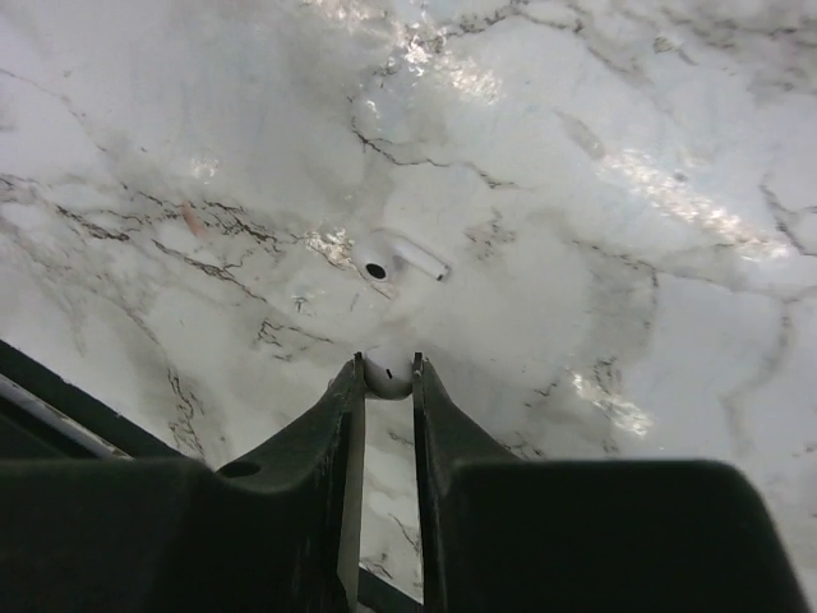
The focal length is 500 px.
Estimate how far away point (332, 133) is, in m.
0.164
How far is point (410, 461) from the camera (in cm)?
19.0
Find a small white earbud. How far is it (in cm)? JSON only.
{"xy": [387, 363], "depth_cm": 14.5}
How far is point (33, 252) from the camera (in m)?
0.194
